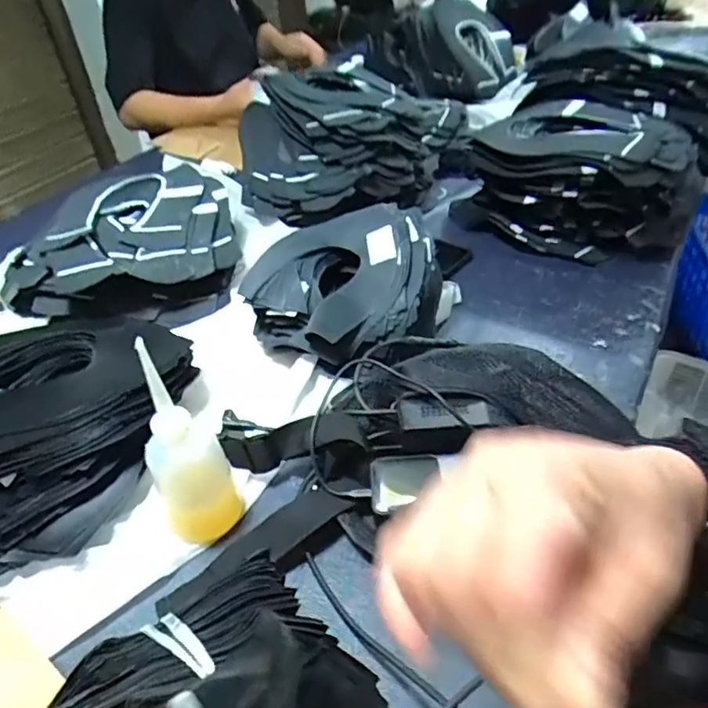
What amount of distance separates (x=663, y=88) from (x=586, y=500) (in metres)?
0.868

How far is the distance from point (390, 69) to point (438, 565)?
143.5 centimetres

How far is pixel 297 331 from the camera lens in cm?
61.5

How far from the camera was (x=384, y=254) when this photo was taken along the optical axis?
24.89 inches

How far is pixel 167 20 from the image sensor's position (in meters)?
1.324

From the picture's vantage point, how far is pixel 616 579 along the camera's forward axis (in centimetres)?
15.1

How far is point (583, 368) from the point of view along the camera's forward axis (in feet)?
2.043

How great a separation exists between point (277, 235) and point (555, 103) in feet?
1.492

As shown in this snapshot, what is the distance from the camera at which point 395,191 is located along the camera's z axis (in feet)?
2.883

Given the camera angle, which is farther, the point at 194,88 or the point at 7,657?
the point at 194,88

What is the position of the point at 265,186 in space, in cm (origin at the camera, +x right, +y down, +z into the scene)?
(-13.5, -25.6, 87.3)

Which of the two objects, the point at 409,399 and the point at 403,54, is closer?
the point at 409,399

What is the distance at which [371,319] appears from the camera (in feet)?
1.984

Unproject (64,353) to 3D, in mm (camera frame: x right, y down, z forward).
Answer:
(-288, 0, 568)

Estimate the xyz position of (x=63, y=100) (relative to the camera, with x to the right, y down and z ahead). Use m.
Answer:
(-1.073, -0.934, 2.102)

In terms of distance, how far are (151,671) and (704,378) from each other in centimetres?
139.0

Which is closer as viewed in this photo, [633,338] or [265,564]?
[265,564]

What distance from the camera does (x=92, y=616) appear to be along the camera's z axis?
1.435 feet

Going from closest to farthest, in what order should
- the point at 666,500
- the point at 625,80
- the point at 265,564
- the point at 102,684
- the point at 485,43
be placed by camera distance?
the point at 666,500 → the point at 102,684 → the point at 265,564 → the point at 625,80 → the point at 485,43

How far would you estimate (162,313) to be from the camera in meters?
0.737

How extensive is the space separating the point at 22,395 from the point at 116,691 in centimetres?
31.7

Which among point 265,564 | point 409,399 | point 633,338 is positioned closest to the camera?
point 265,564

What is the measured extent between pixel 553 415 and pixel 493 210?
41.2 cm
